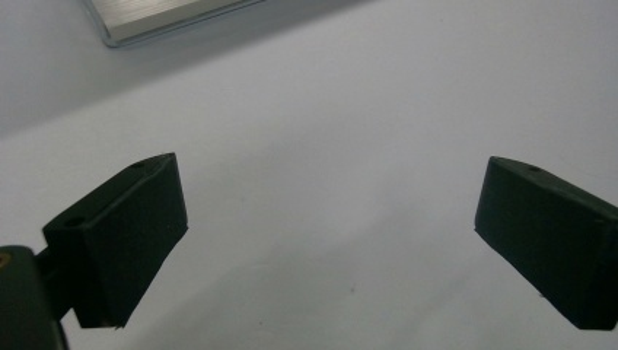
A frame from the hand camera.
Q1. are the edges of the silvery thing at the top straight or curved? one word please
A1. straight

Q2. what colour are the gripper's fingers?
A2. black or very dark grey

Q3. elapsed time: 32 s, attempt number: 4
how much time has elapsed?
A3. 32 seconds have elapsed.

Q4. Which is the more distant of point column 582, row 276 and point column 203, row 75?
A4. Point column 203, row 75 is farther.

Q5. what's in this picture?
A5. two dark gripper fingers are held open over a mostly bare white surface, with the corner of a silvery metallic object at the top.

